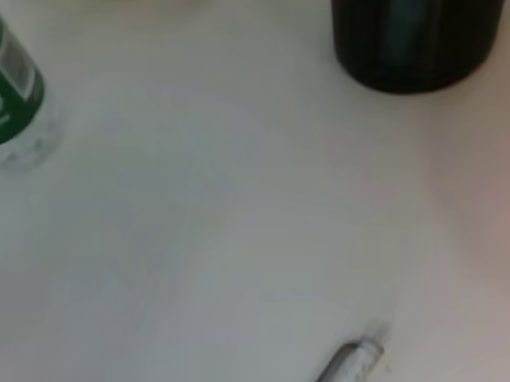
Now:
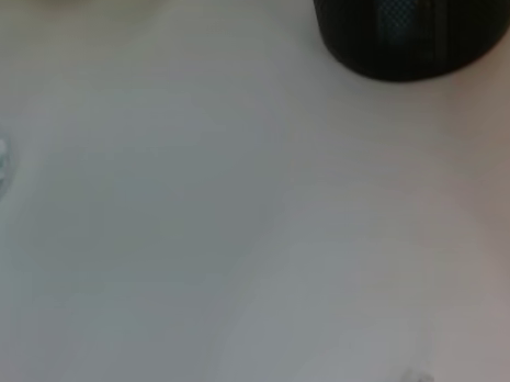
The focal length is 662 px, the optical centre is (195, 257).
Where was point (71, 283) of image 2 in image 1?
[106, 230]
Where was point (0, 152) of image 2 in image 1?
[54, 117]
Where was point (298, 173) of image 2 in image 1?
[303, 159]
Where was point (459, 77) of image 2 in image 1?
[440, 95]
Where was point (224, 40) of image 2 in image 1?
[252, 45]
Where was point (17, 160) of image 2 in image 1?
[66, 126]
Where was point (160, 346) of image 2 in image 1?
[177, 285]
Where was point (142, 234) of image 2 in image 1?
[169, 195]
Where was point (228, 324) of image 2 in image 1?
[235, 272]
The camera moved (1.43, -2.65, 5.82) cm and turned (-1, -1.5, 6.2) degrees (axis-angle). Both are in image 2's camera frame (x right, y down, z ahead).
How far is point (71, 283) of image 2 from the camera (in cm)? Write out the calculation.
Match in image 1: (106, 230)
Lens distortion: small
Corrected for the turn = (106, 230) rotated by (1, 1.5, -6.2) degrees = (120, 227)
Disparity in y = 227 - 283 = -56 px
Pixels from centre = 227 - 257 = -30 px
Depth = (focal length * move down - pixels from centre * move ahead) / disparity = (662 * (-2.65) - (-30) * 5.82) / (-56) = (-1754.3 - (-174.6)) / (-56) = -1579.7 / (-56) = 28.2 cm
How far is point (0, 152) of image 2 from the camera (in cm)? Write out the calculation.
Match in image 1: (54, 117)
Lens distortion: small
Corrected for the turn = (54, 117) rotated by (1, 1.5, -6.2) degrees = (57, 121)
Disparity in x = 57 - 0 = 57 px
Pixels from centre = 57 - 195 = -138 px
Depth = (focal length * move right - pixels from centre * move ahead) / disparity = (662 * 1.43 - (-138) * 5.82) / 57 = (946.66 - (-803.16)) / 57 = 1749.82 / 57 = 30.7 cm
